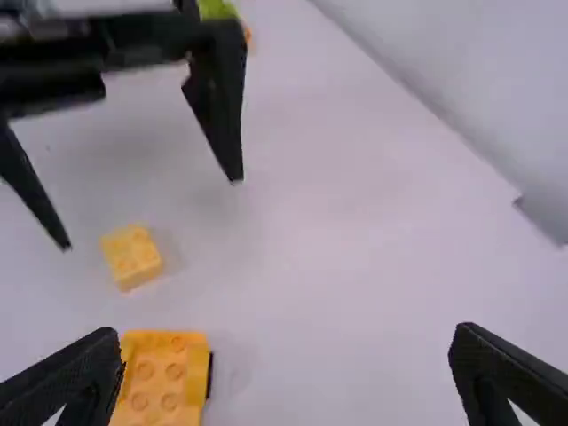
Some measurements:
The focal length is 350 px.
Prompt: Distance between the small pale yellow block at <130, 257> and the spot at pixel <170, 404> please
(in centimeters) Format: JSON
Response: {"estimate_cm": 9.9}

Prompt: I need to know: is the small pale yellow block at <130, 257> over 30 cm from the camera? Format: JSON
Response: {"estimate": false}

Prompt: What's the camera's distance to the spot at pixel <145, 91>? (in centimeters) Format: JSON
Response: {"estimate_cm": 37.2}

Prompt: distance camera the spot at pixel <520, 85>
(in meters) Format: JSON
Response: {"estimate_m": 0.388}

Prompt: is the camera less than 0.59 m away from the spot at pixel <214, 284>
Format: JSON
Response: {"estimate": true}

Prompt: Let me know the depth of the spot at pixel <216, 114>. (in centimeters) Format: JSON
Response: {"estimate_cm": 21.7}

